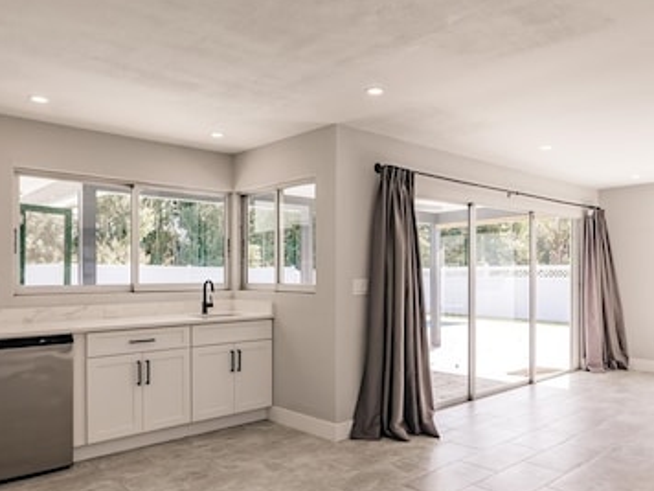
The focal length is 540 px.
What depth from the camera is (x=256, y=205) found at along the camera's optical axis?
5419 millimetres

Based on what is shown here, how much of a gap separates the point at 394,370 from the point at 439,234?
1.97 meters

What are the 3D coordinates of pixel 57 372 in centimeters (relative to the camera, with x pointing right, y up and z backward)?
(-179, -85, -362)

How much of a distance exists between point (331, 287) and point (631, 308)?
508cm

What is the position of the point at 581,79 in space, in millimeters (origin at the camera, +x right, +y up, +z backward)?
(1590, 1022, -3376)

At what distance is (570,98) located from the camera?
372 centimetres

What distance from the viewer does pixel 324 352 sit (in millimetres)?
4374

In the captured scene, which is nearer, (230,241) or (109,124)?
(109,124)

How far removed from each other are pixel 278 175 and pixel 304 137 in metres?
0.46

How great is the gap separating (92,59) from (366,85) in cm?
161

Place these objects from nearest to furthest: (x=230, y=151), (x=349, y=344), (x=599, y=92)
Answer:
1. (x=599, y=92)
2. (x=349, y=344)
3. (x=230, y=151)

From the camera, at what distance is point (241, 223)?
217 inches

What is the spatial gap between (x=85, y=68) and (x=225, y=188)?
2237 mm

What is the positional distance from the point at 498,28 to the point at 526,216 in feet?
13.7

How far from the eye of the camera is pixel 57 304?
438 centimetres

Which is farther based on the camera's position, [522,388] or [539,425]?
[522,388]

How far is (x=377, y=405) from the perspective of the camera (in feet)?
14.2

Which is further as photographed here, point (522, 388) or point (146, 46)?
point (522, 388)

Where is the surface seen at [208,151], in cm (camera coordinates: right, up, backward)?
(-114, 90, -535)

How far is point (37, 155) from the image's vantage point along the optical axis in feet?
14.2

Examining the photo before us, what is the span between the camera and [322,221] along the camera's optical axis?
4478mm

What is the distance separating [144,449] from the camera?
4.08 m

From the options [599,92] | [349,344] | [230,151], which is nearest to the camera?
[599,92]
